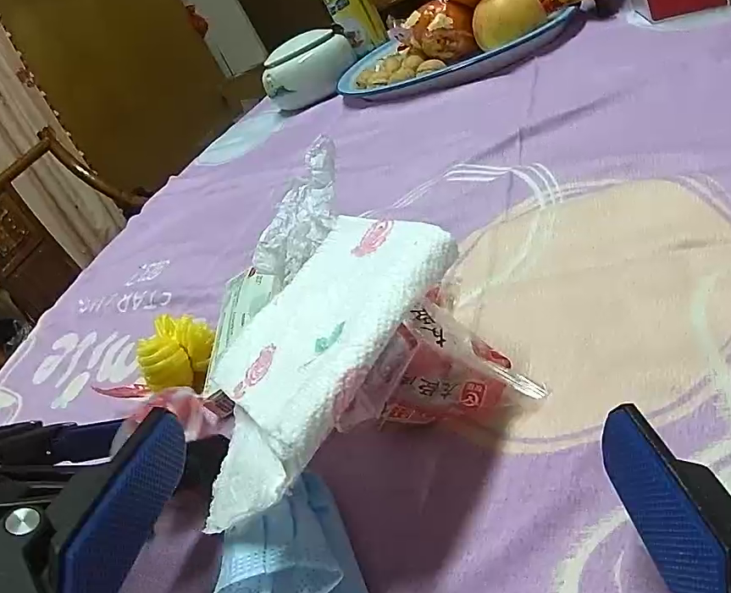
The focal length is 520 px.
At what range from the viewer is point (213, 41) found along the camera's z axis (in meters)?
2.477

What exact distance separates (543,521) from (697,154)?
8.15 inches

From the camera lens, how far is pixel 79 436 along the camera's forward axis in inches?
9.00

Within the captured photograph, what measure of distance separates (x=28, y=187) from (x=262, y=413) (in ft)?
6.521

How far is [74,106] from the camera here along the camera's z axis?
1.801 m

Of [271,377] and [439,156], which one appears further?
[439,156]

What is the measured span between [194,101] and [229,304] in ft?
8.010

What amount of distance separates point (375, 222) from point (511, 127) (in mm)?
207

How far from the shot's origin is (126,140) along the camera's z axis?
203.7cm

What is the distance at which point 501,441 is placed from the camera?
0.555 ft

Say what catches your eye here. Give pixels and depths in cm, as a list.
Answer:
- bench (690, 113): 25.7 cm
- mask (301, 579): 13.3 cm

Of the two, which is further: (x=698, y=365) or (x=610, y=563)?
(x=698, y=365)

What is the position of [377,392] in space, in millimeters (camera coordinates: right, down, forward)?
(4, 30, 160)

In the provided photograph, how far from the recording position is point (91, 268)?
0.569 m

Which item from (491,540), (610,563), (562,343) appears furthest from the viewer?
(562,343)

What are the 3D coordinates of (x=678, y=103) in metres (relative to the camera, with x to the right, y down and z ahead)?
(0.199, -0.121, 0.272)

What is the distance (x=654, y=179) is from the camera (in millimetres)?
230

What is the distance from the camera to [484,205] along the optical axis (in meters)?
0.285
